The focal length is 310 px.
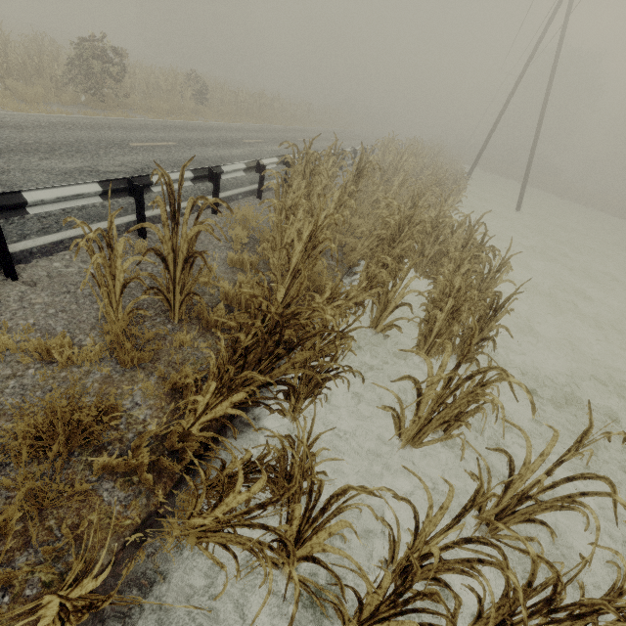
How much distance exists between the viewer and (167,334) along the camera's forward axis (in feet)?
12.5

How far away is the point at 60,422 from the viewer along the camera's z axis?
2355 millimetres

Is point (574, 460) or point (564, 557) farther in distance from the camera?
point (574, 460)

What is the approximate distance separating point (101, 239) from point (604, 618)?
306 inches

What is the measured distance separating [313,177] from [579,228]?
89.9 ft

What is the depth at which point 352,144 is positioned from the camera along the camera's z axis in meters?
23.8

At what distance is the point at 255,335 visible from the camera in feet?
9.56

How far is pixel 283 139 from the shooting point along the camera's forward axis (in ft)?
55.9

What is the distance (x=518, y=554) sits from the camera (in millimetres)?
3285

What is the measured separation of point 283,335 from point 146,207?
519 centimetres

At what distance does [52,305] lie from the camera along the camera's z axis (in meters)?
3.76

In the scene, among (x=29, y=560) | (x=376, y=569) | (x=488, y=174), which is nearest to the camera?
(x=29, y=560)

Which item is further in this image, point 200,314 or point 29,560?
point 200,314

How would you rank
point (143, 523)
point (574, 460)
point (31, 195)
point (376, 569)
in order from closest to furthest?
point (143, 523), point (376, 569), point (31, 195), point (574, 460)

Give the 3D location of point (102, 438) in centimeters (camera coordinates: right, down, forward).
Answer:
(-179, 107, 266)

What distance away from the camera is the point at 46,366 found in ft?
10.2

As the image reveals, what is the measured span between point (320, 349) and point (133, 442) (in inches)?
82.1

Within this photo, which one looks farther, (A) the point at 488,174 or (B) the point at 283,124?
(A) the point at 488,174

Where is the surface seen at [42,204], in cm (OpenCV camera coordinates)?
(-357, -143, 413)
